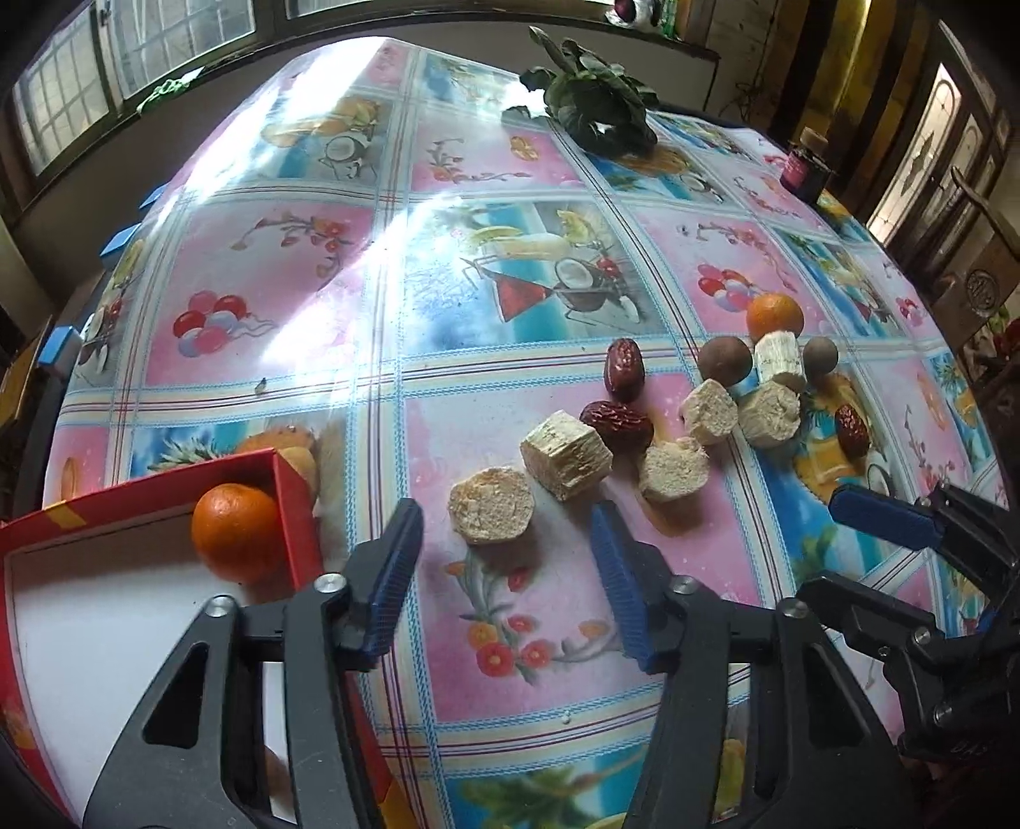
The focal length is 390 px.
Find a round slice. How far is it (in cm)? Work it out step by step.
Pixel: (490, 507)
Endpoints: (451, 517), (532, 495)
Apparent size = √((532 − 451)² + (517 − 495)²) = 84 px
Actual size ≈ 2.7 cm
Distance = focal length × actual size ÷ apparent size = 390 × 2.7 ÷ 84 = 12.5 cm
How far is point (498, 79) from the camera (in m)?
0.330
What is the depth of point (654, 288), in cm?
19.7
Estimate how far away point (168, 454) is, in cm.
13.6
